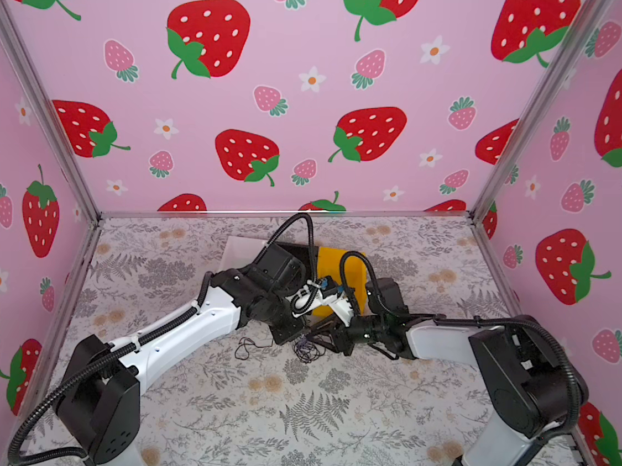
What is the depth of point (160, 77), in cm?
94.6
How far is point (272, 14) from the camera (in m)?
0.845
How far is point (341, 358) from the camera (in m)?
0.942
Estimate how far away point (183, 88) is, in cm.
97.0
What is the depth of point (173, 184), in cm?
117.9
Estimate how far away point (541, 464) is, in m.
0.800
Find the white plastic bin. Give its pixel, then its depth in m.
(238, 251), 1.094 m
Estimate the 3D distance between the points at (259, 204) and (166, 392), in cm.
61.3
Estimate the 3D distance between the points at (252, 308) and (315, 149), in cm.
64.5
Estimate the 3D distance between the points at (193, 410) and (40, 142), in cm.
75.9
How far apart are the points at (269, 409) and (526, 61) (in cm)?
97.1
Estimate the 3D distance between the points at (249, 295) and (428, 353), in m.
0.323
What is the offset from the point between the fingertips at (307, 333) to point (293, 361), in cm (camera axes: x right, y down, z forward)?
-2.9, 7.1, 3.0
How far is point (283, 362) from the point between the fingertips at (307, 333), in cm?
9.6
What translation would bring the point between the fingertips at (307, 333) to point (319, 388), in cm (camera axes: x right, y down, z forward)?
2.5, 12.2, -1.0
